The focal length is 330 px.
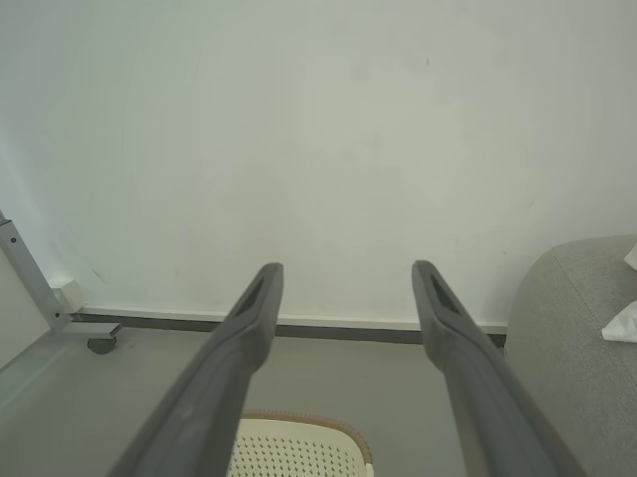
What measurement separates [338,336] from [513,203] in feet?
1.644

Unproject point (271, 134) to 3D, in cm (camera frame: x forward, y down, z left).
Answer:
(61.0, -19.2, 8.6)

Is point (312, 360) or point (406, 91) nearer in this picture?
point (406, 91)

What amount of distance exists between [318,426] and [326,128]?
47.7 cm

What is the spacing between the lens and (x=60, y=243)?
0.866 m

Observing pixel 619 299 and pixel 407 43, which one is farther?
pixel 407 43

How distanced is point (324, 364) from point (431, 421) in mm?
264

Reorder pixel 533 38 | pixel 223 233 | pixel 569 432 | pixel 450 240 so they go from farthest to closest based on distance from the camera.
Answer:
pixel 223 233 → pixel 450 240 → pixel 533 38 → pixel 569 432

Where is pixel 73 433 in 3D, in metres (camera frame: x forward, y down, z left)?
(0.683, 0.389, 0.485)

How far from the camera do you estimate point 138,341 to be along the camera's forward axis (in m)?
0.918

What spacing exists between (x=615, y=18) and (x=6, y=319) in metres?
1.262

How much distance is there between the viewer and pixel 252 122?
610mm

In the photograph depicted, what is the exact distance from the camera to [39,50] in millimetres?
658

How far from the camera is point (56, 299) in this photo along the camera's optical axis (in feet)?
2.768

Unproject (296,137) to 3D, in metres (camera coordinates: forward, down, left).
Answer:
(0.600, -0.185, 0.038)

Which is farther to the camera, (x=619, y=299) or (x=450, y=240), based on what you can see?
(x=450, y=240)

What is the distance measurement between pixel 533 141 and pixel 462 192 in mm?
139

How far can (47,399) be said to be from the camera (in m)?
0.775

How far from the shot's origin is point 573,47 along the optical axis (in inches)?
16.63

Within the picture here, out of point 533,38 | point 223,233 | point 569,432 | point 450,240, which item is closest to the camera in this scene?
point 569,432

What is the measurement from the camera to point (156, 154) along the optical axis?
69.2 cm

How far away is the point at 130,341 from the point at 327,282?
58.3cm

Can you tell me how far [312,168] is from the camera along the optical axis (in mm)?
619
